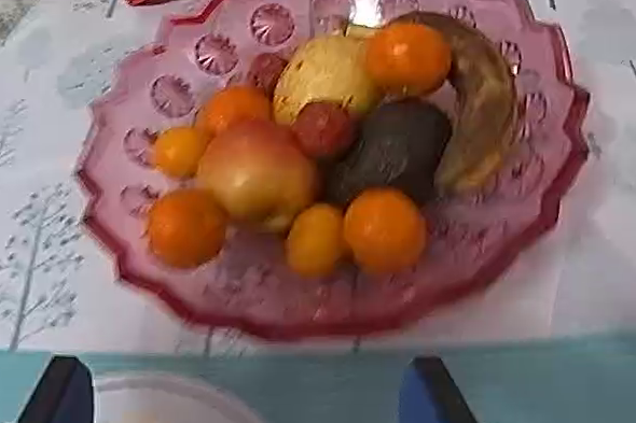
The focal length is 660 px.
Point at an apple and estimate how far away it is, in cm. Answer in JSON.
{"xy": [257, 175], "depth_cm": 33.4}
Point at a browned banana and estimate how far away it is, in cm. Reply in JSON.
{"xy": [486, 103], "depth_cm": 31.9}
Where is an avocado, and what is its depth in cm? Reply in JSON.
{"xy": [389, 152], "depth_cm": 33.3}
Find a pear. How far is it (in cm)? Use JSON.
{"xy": [327, 79], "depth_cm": 35.7}
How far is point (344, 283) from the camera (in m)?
0.33
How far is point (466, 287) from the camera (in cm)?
25.8
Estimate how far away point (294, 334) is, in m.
0.27
